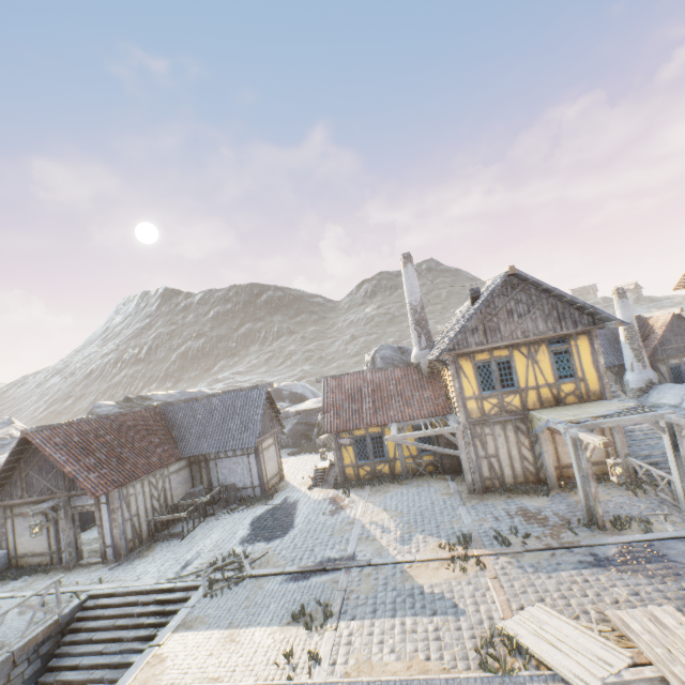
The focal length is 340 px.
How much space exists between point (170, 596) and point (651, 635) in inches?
500

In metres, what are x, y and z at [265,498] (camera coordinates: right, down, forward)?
(-4.04, 8.23, 18.09)

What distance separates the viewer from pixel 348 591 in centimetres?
961

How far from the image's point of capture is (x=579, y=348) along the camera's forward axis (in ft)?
45.6

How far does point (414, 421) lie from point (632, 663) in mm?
11747

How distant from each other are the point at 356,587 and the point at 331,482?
9.04 metres

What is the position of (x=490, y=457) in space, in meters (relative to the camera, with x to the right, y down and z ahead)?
(6.20, 4.81, 14.32)

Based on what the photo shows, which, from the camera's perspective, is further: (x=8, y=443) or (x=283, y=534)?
(x=8, y=443)

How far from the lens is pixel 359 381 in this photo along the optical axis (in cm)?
1995

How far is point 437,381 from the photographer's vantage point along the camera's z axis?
18.8m

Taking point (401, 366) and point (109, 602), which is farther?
point (401, 366)

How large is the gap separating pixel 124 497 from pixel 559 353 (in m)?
19.3

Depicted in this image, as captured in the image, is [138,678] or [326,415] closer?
[138,678]

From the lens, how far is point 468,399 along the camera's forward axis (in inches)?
572

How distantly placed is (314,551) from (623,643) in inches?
338

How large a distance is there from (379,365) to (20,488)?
21.3 metres

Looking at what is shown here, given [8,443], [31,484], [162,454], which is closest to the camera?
[31,484]

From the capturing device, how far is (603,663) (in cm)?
603

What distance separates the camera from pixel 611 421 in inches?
426

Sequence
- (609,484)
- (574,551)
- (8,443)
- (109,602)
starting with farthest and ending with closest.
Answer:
1. (8,443)
2. (609,484)
3. (109,602)
4. (574,551)

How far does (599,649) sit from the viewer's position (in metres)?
6.33

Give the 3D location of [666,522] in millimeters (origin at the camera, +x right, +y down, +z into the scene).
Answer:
(9490, 5286, 10039)

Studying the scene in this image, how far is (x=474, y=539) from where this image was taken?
11.0 metres
